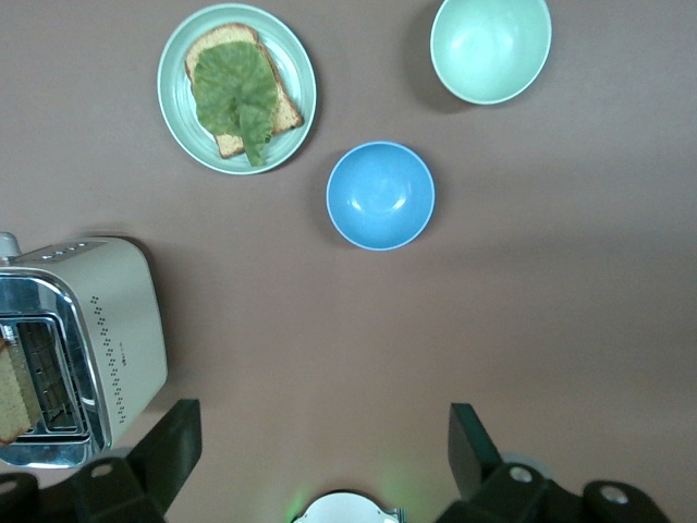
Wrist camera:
Before the grasp: does the blue bowl @ (381, 191) fit within a 7 inches grip aperture?
Answer:
yep
Depth of the blue bowl @ (381, 191) from the viewer? Roughly is fine. Write numbers in words.
Answer:
twenty-two inches
From the green bowl @ (490, 44), how far is the blue bowl @ (381, 191)? Roughly is fine. Write numbers in words.
Answer:
nine inches
